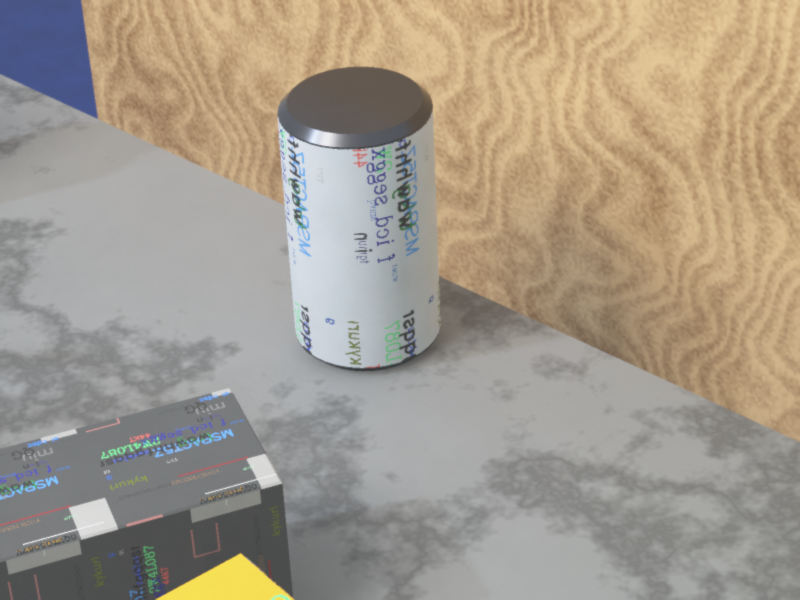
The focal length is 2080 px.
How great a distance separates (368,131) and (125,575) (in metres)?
0.22

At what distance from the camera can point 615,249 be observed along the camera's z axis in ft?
3.29

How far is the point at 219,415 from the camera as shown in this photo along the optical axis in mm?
784

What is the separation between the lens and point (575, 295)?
103.8 cm

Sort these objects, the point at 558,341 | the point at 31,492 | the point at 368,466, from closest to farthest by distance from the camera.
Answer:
the point at 31,492, the point at 368,466, the point at 558,341

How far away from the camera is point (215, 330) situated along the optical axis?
0.96 metres

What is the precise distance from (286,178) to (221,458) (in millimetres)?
167

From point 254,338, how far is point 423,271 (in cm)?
9.3

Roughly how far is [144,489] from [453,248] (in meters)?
0.37

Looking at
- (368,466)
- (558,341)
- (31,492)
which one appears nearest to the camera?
(31,492)

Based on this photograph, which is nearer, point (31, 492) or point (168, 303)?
point (31, 492)

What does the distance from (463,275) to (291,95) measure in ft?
0.76

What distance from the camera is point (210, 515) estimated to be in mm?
747

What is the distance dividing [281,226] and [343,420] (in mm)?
160

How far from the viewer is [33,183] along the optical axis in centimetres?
106.9

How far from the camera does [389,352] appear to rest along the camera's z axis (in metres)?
0.92

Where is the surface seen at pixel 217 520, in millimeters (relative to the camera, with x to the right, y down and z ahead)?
(-66, 79, 749)

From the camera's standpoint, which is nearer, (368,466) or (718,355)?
(368,466)

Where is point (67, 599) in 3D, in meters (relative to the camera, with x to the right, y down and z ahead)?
(-0.119, 0.107, 0.743)

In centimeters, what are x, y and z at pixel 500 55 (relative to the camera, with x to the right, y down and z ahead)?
(4.8, -11.7, 99.6)

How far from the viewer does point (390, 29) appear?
1041 millimetres

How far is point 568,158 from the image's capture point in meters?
1.00

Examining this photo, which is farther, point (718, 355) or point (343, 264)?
point (718, 355)
